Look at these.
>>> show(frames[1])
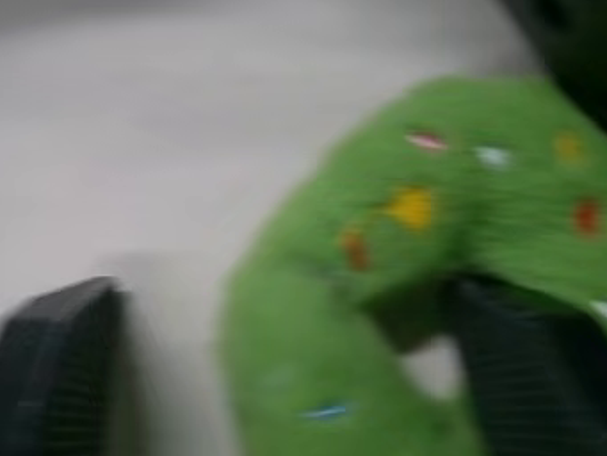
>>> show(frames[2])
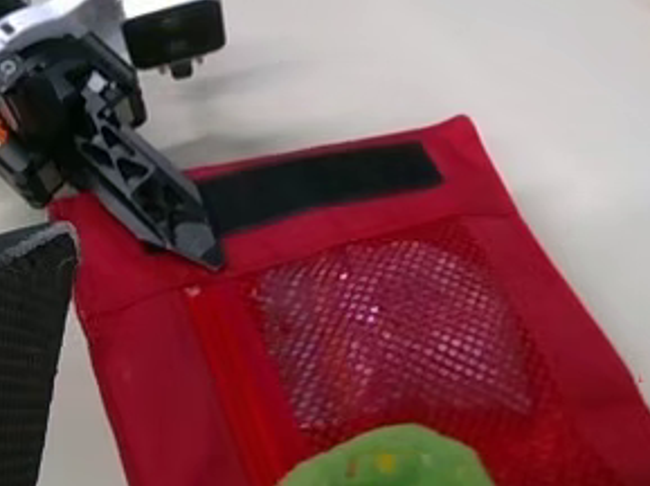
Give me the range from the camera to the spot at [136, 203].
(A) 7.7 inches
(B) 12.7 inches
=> (B)
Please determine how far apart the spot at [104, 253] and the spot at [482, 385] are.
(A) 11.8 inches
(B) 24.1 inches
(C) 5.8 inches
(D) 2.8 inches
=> (C)
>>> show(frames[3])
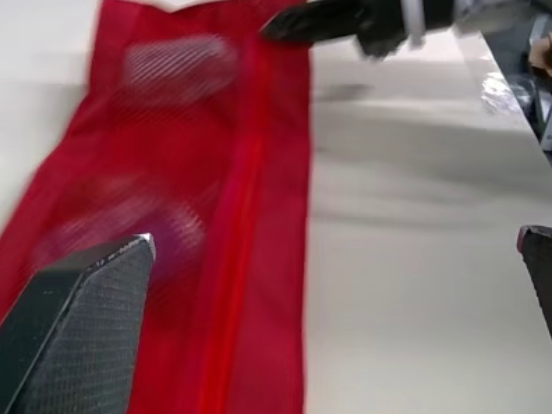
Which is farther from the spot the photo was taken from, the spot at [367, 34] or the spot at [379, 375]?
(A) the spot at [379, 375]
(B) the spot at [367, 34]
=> (B)
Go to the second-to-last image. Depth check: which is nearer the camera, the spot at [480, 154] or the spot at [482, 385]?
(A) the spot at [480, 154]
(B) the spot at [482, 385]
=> (B)
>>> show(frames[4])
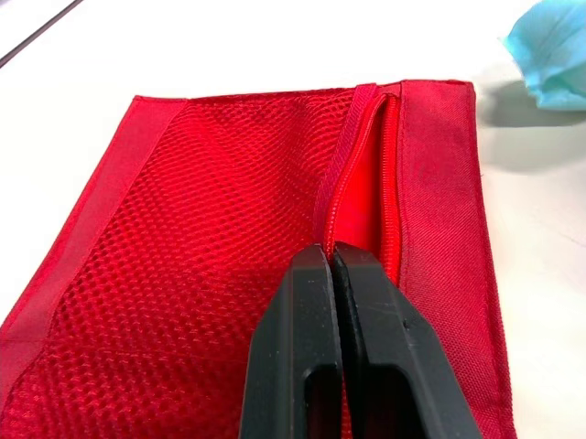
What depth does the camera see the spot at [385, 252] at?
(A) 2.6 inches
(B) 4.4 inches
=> (B)
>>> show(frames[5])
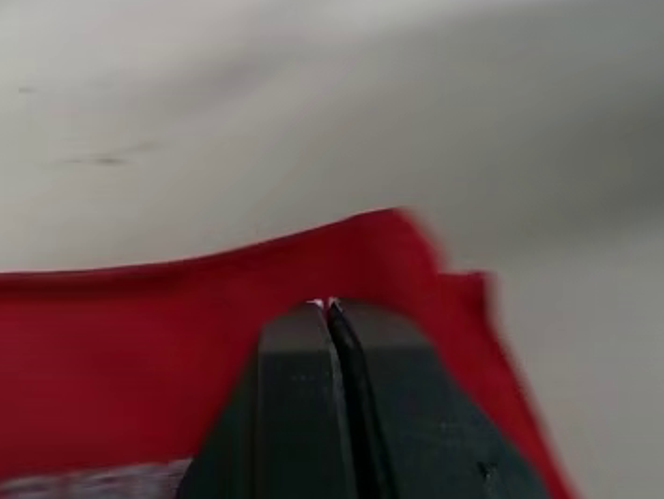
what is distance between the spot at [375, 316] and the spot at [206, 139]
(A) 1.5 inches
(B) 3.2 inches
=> (B)
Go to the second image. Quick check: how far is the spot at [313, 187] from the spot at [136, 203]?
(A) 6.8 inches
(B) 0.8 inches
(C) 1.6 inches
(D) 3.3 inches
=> (D)
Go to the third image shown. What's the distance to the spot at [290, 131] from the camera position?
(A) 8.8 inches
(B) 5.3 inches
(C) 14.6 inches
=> (C)
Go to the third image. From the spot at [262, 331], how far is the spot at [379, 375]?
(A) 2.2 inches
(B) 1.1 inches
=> (A)
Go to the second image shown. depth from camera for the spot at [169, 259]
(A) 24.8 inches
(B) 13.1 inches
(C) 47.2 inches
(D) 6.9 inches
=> (B)
